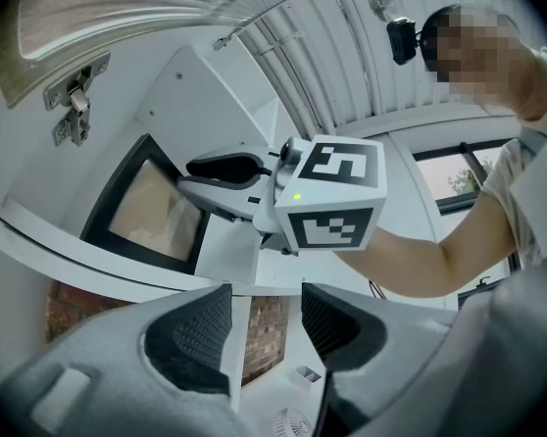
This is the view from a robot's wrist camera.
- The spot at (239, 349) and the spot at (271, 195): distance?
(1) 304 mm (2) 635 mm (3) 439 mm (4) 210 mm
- (4)
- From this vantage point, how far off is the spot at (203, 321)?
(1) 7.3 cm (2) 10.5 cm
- (1)
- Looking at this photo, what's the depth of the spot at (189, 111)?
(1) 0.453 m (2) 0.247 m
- (2)
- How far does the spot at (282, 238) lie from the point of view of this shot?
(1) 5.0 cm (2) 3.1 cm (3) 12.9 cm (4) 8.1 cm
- (3)
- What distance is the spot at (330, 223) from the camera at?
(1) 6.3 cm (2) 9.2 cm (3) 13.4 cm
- (2)
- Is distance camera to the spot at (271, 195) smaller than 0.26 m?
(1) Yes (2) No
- (1)
